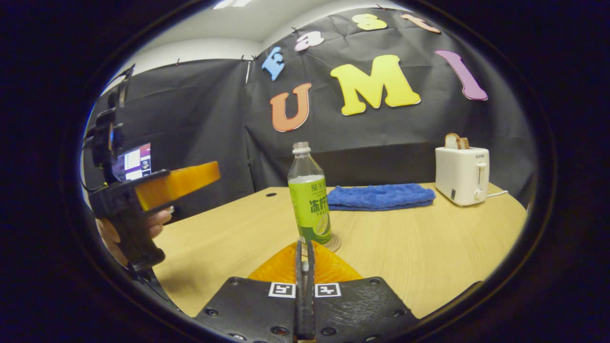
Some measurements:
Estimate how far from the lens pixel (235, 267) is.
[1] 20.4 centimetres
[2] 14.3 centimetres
[1] 20.4 centimetres

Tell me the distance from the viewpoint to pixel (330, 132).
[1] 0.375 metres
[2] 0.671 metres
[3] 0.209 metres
[2] 0.671 metres

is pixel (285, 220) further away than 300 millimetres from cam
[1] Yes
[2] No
[1] Yes

